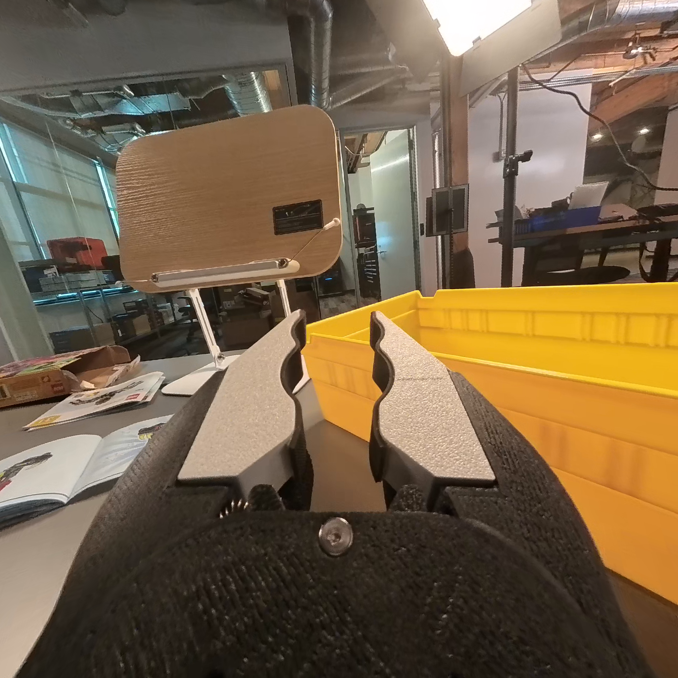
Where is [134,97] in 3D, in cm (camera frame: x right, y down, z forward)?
(-206.3, -243.3, 286.3)

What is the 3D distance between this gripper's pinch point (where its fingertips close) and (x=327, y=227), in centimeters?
25.4

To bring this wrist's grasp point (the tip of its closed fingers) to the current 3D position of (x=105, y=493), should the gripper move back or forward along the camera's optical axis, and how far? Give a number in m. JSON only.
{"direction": "forward", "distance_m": 0.080}

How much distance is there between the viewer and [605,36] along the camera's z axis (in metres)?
3.323

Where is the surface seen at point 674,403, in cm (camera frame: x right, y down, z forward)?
(11.2, 2.1, 9.5)

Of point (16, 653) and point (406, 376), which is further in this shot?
point (16, 653)

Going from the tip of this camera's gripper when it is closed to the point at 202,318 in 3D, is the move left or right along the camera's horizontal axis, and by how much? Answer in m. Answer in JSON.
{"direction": "left", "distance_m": 0.222}

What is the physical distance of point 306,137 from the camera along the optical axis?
1.281 ft

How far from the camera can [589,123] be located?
4.440 m

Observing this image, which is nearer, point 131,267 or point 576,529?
point 576,529

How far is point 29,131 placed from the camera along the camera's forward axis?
3.489 meters

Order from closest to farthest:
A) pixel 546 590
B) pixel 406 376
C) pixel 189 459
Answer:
pixel 546 590 < pixel 189 459 < pixel 406 376

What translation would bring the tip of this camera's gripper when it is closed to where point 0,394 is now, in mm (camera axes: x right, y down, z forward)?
(-507, 96, 274)

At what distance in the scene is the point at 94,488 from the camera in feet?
0.786

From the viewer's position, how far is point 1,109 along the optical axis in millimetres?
3068

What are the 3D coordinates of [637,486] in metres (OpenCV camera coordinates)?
(0.117, 0.058, 0.112)

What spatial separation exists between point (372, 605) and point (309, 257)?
378mm

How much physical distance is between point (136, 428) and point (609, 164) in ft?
21.849

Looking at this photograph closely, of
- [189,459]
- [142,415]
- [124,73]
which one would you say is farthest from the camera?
[124,73]

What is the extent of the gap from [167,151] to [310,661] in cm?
56.0

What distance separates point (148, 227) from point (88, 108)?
4.074 metres

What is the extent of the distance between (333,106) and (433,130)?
1589 mm

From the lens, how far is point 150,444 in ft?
0.234

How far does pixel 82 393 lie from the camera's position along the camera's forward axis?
45.0 centimetres

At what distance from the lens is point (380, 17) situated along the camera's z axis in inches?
21.30

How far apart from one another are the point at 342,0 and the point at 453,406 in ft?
12.492

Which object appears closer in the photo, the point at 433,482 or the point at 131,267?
the point at 433,482
